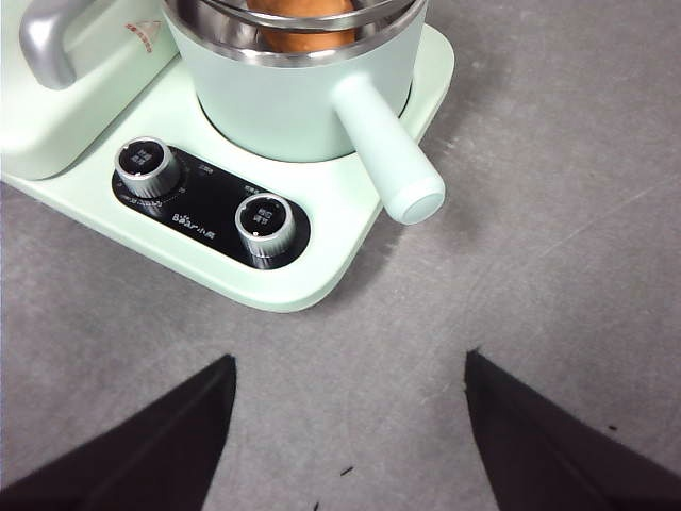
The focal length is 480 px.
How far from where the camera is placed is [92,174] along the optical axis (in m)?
0.31

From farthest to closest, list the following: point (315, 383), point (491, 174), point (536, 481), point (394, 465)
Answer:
1. point (491, 174)
2. point (315, 383)
3. point (394, 465)
4. point (536, 481)

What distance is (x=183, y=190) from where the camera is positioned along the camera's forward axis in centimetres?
30.5

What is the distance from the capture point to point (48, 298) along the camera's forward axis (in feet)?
1.09

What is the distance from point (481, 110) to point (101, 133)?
29.8cm

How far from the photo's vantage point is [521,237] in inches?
14.13

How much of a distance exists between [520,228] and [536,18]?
24.1cm

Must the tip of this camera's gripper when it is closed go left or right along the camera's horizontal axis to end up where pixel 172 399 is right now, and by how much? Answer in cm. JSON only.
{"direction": "left", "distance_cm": 3.6}

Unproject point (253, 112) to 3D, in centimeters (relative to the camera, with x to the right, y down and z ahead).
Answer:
(-5.6, -8.3, 28.2)

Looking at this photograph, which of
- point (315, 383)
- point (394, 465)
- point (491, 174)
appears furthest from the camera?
point (491, 174)

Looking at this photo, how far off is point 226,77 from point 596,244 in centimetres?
28.2

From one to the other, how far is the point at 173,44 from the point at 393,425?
0.30 m

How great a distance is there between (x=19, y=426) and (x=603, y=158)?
1.508ft

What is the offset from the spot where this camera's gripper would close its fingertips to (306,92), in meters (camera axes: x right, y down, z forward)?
(-0.024, -0.117, 0.137)

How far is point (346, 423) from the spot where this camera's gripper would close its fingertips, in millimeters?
191

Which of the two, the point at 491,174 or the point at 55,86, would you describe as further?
the point at 491,174

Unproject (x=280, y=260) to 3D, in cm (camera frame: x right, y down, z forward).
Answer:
(-4.1, 0.4, 28.5)

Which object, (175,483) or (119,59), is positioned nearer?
(175,483)

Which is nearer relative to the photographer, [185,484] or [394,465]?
[185,484]

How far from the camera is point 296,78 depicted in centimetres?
25.1

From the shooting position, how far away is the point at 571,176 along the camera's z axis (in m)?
0.39

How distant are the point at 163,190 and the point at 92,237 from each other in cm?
9.7

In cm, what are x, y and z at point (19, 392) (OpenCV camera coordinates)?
(-20.8, 8.8, 30.4)

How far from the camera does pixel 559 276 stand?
345mm

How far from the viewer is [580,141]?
15.78 inches

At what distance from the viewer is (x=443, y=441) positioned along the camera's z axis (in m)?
0.29

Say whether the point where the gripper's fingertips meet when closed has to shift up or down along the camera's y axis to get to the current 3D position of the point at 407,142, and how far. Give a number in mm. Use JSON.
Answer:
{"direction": "up", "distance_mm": 87}
